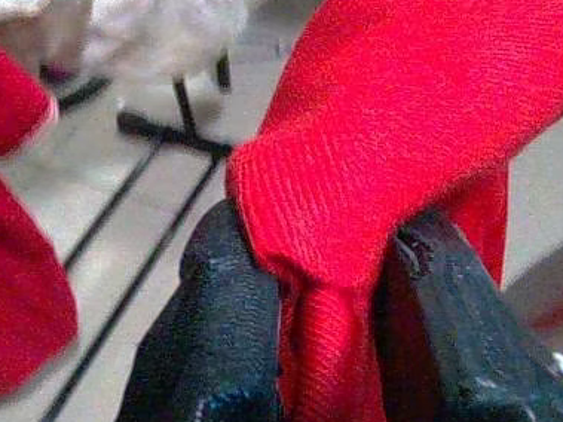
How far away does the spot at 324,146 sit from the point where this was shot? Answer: About 0.076 m.
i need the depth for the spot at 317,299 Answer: About 0.070 m.
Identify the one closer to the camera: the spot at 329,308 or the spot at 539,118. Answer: The spot at 329,308.
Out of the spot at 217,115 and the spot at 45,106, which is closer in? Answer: The spot at 45,106.
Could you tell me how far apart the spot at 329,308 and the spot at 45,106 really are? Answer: About 0.507 m.
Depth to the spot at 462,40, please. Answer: About 0.087 m.
